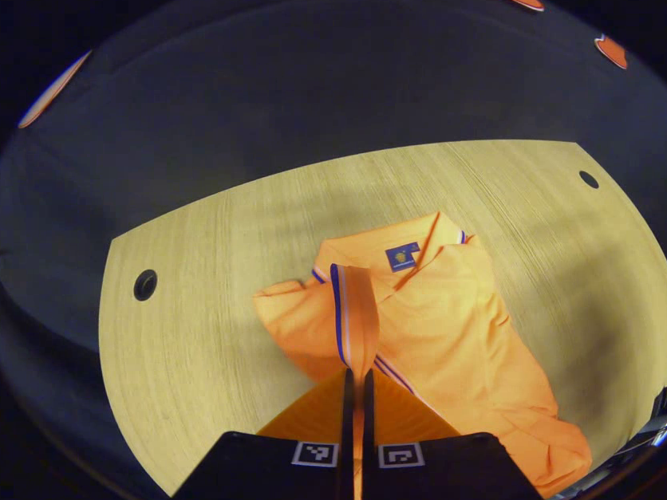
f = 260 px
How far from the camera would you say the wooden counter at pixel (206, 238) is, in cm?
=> around 36.2 centimetres
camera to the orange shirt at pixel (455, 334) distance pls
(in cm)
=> around 23.3 centimetres
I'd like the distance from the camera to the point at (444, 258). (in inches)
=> around 10.8 inches
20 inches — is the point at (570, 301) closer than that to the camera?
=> yep
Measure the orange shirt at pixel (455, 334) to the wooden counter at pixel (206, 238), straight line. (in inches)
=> around 14.6 inches
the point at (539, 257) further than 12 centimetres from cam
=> yep
